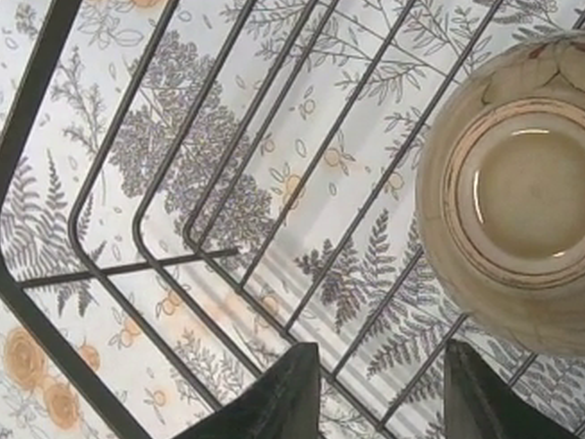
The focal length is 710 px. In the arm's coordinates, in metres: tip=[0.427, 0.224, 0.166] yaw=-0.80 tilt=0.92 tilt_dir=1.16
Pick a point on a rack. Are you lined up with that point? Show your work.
Rack: pixel (47, 61)
Going straight down, the gripper lands at: (490, 319)
Offset right in the image ≈ -0.146 m
Offset up in the image ≈ 0.086 m
Image right, in the arm's axes = (cos(yaw), sin(yaw)) = (cos(-0.80), sin(-0.80)) = (0.697, -0.717)
Image up, in the arm's axes = (-sin(yaw), cos(yaw)) = (0.717, 0.697)
Move = offset right × image right + offset up × image up = -0.146 × (0.697, -0.717) + 0.086 × (0.717, 0.697) = (-0.040, 0.165) m
Goal = tip + move = (0.427, 0.224) + (-0.040, 0.165) = (0.387, 0.389) m
Distance to move = √((-0.040)² + 0.165²) = 0.170 m
Lined up (within 0.02 m)? 0.170 ≥ 0.02, so no
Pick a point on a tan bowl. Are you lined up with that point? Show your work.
Tan bowl: pixel (582, 189)
Going straight down, the gripper lands at: (490, 319)
Offset right in the image ≈ 0.028 m
Offset up in the image ≈ 0.038 m
Image right, in the arm's axes = (cos(yaw), sin(yaw)) = (cos(-0.80), sin(-0.80)) = (0.697, -0.717)
Image up, in the arm's axes = (-sin(yaw), cos(yaw)) = (0.717, 0.697)
Move = offset right × image right + offset up × image up = 0.028 × (0.697, -0.717) + 0.038 × (0.717, 0.697) = (0.047, 0.006) m
Goal = tip + move = (0.427, 0.224) + (0.047, 0.006) = (0.474, 0.230) m
Distance to move = √(0.047² + 0.006²) = 0.047 m
Lined up (within 0.02 m)? 0.047 ≥ 0.02, so no
